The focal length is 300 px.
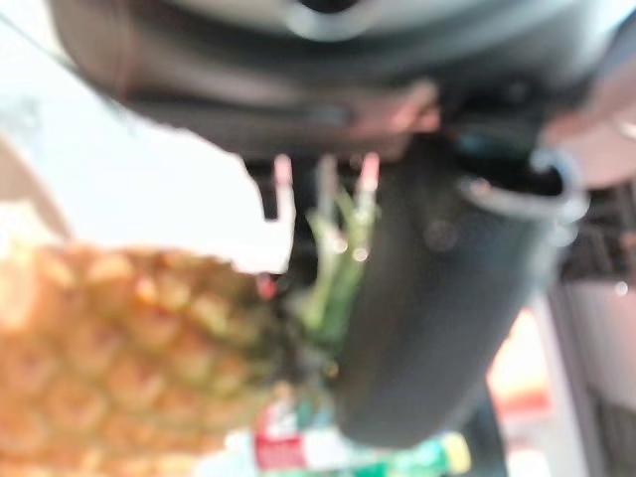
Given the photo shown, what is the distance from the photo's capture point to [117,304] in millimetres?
94

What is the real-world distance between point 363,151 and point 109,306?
0.09 m

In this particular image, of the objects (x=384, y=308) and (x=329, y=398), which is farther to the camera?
(x=329, y=398)

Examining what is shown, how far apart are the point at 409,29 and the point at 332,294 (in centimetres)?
8.5

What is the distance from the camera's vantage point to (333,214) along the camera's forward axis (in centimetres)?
11.7

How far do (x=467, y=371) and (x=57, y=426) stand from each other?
0.11 metres

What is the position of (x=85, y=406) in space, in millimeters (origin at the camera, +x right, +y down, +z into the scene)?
(-68, 43, 82)

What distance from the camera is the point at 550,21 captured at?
42 mm

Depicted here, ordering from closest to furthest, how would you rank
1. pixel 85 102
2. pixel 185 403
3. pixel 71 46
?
1. pixel 71 46
2. pixel 185 403
3. pixel 85 102

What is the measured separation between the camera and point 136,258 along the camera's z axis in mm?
104

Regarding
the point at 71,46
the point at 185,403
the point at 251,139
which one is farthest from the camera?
the point at 185,403

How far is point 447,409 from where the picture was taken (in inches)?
3.09

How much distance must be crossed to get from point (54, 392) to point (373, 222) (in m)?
0.10

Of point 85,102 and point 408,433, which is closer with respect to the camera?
point 408,433

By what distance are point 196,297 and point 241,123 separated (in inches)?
2.73

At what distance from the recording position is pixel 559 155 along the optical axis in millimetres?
61

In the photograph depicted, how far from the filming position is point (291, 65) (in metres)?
0.05

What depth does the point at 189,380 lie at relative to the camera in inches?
3.77

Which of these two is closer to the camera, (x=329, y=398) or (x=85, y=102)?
(x=329, y=398)

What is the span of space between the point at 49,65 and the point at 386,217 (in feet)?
0.98

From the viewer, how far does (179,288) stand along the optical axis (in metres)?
0.10

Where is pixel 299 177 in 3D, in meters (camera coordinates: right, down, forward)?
(-0.012, -0.026, 0.107)

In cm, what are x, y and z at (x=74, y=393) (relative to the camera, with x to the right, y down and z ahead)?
(-7.1, 3.9, 8.2)
